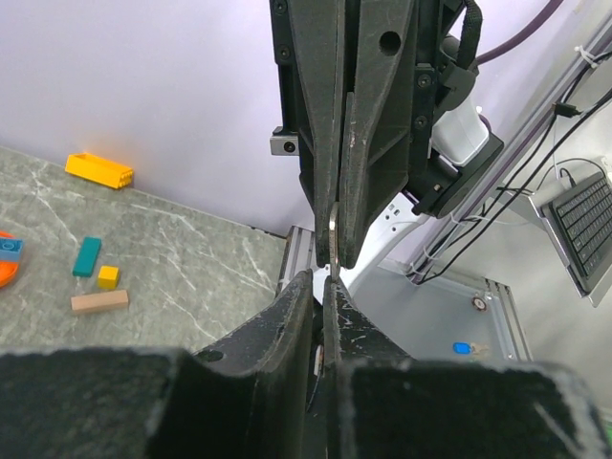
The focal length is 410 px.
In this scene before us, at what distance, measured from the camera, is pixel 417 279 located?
923mm

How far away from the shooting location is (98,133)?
0.820 m

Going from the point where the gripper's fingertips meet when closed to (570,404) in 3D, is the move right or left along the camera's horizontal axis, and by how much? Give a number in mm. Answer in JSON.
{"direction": "right", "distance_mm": 16}

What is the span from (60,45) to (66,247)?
337mm

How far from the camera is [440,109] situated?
300 mm

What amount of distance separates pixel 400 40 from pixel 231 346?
122mm

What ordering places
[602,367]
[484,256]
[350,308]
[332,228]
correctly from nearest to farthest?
[350,308] < [332,228] < [484,256] < [602,367]

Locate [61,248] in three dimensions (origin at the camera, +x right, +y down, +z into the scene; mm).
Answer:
(-400, 31, 703)

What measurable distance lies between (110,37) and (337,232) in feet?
2.374

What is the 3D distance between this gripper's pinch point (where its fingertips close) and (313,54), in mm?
83

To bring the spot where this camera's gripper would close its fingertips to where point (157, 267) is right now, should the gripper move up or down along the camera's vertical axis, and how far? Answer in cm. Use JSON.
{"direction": "down", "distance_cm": 4.8}

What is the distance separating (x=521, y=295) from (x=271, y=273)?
85.1cm

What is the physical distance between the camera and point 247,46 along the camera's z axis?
26.73 inches

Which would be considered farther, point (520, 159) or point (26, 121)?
point (26, 121)

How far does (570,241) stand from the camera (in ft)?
1.917

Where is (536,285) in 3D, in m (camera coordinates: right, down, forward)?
(0.699, 0.169, 1.194)

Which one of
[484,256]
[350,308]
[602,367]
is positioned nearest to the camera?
[350,308]

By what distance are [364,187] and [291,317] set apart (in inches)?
2.32

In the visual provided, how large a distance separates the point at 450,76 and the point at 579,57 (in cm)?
48.1

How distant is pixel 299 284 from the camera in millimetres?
127

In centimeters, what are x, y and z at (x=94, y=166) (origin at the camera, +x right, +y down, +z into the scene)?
(-40.2, -11.9, 81.4)

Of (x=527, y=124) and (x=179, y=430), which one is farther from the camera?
(x=527, y=124)

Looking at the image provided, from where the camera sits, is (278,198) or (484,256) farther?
(484,256)

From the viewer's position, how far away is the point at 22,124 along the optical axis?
2.702ft

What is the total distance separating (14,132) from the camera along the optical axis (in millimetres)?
838

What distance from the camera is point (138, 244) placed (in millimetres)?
758

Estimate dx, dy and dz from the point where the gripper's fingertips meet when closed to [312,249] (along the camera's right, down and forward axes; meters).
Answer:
(0.010, 0.024, 0.748)
